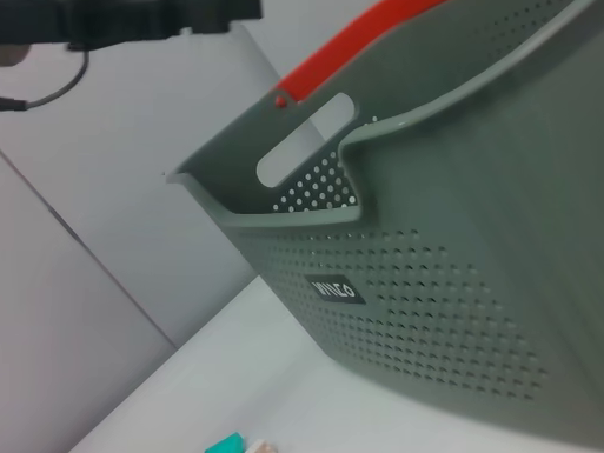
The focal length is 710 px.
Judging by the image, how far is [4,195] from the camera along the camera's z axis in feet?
2.480

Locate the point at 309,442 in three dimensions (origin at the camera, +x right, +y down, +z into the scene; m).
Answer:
(0.005, 0.151, 0.496)

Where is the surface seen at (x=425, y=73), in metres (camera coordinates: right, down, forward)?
(0.105, -0.130, 0.605)

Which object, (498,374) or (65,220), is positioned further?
(65,220)

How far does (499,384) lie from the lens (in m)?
0.349

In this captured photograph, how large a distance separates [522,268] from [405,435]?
19.5 centimetres

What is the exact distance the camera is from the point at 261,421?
22.08 inches

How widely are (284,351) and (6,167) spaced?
357 mm

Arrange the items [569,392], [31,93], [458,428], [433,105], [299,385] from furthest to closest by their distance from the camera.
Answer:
[31,93]
[299,385]
[458,428]
[569,392]
[433,105]

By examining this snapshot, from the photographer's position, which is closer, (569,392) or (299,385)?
(569,392)

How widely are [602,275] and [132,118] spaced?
24.72 inches

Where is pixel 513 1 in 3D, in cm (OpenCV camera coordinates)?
(14.9, -15.8, 50.4)

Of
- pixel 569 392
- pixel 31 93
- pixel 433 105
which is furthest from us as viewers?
pixel 31 93

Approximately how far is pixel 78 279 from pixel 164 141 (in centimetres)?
18.0

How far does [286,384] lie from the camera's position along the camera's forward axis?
0.587 m

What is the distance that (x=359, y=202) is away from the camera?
0.998 ft

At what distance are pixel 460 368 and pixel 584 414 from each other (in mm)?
67

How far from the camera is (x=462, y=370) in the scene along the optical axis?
0.365 m

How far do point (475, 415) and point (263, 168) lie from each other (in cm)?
51.7

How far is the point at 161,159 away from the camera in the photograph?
81.9 centimetres

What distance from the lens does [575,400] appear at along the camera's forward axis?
1.028 feet

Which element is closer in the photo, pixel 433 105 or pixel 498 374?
pixel 433 105

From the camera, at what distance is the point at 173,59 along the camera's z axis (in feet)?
2.670
